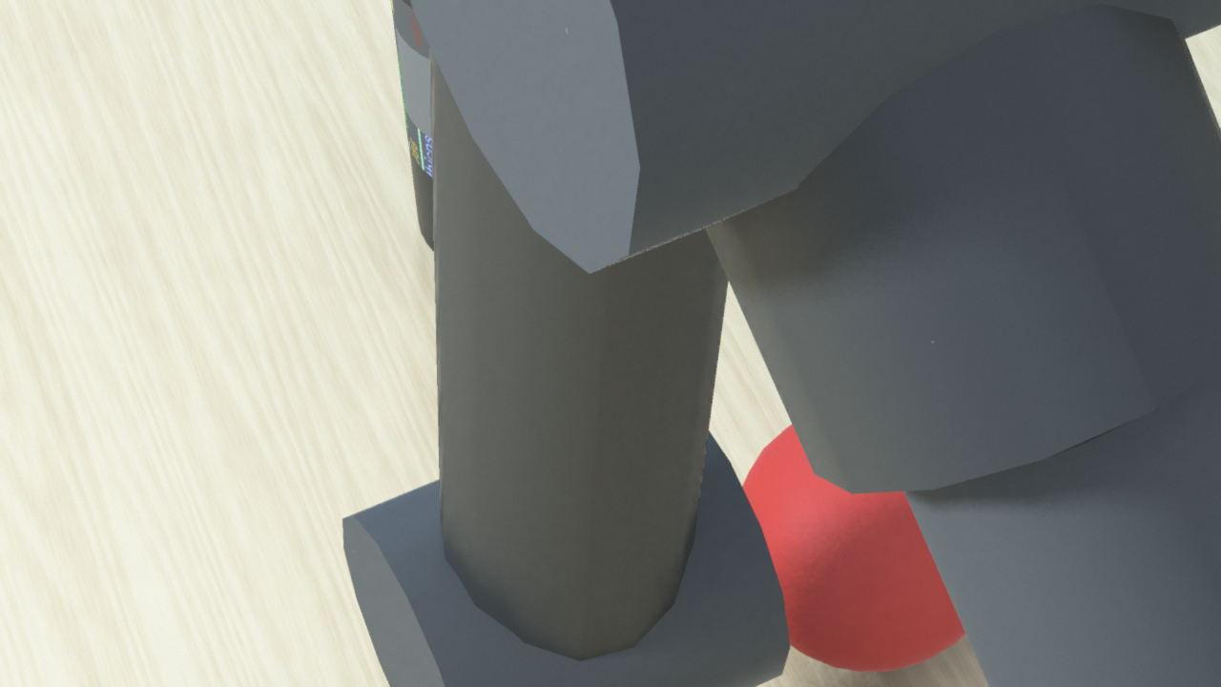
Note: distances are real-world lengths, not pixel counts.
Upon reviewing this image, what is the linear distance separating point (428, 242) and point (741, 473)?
14.3 centimetres

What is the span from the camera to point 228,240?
3.267ft

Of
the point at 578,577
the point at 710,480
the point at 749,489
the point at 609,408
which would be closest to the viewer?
the point at 609,408

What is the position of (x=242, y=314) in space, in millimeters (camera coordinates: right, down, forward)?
(-123, -10, 974)

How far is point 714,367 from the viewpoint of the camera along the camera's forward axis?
0.610 metres

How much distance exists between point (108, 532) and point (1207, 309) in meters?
0.640

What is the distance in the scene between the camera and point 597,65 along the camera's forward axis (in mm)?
296

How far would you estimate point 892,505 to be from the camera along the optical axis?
0.825 meters

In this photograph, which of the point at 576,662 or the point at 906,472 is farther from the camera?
the point at 576,662

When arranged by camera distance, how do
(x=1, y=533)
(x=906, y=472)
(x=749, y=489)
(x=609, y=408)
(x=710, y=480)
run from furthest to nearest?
(x=1, y=533)
(x=749, y=489)
(x=710, y=480)
(x=609, y=408)
(x=906, y=472)

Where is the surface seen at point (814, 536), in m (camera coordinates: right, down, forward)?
(0.058, 0.055, 0.827)

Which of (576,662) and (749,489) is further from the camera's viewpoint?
(749,489)

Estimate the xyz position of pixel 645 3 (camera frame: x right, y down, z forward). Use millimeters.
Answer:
(3, -33, 286)

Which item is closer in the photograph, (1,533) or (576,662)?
(576,662)

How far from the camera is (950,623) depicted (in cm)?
83.7

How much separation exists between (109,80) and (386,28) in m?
0.101

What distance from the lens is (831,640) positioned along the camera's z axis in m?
0.837

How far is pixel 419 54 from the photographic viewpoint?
35.97 inches

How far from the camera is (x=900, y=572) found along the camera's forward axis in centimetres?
82.3

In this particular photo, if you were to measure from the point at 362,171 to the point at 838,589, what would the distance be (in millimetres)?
274

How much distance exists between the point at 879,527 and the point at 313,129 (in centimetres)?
30.2

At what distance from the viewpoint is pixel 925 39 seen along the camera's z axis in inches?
11.94
